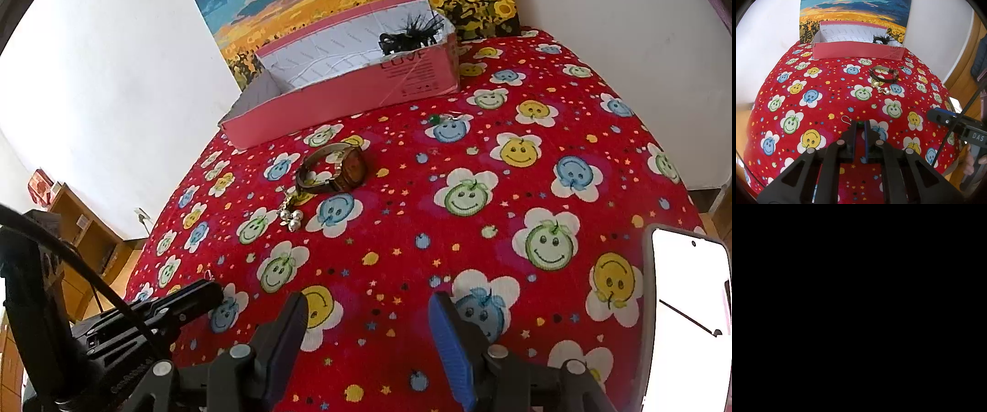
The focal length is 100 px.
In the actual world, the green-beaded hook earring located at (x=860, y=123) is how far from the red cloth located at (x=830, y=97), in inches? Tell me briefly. Just about 2.5 inches.
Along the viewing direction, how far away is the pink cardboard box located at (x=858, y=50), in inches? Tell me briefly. That's 9.0 inches.
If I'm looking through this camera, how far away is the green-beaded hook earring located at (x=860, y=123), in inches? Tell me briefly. It's roughly 5.0 inches from the lens.
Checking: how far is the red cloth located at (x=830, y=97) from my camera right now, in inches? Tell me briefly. The red cloth located at (x=830, y=97) sits about 5.9 inches away.
